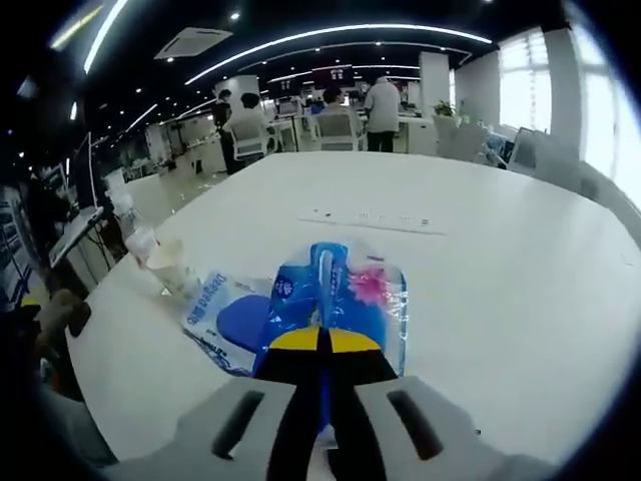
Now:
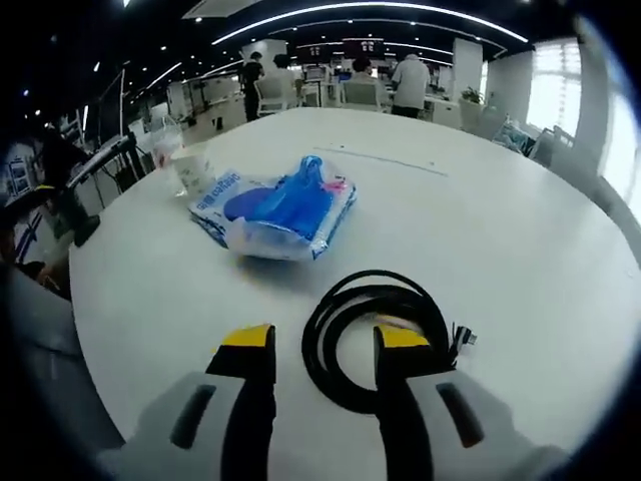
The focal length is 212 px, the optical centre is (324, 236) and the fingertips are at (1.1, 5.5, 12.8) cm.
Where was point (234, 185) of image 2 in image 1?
[222, 290]
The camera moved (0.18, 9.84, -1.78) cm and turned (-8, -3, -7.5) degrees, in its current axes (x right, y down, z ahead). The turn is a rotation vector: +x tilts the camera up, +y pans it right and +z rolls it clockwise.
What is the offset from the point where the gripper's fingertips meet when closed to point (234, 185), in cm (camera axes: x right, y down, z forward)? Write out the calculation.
In image 1: (222, 290)
Lens distortion: too large to triangulate
Depth ~ 30.2 cm
Right of the camera ~ -13.9 cm
Down from the camera ~ -7.9 cm
From the fingertips = (right, down, depth) - fingertips = (-13.9, -7.9, 30.2) - (1.1, 5.5, 12.8) = (-15.0, -13.4, 17.4) cm
Would the fingertips close on that exact spot? no
